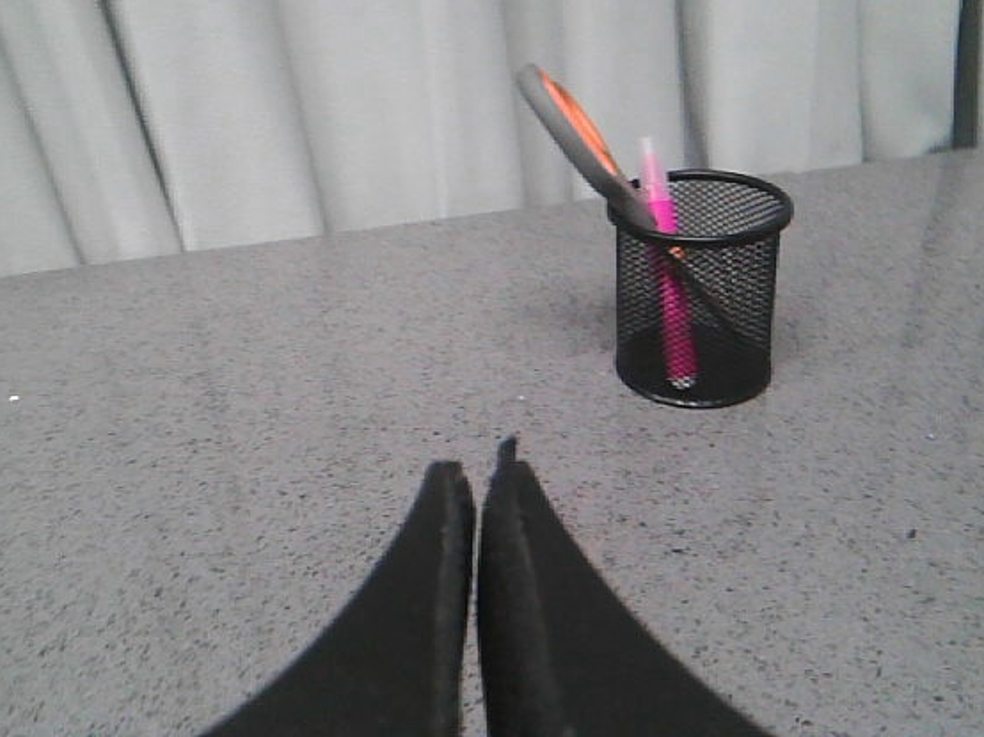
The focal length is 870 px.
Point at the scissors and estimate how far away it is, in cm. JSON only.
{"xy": [558, 110], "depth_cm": 39.4}
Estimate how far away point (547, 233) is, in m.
0.637
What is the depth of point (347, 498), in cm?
39.5
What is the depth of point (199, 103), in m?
0.599
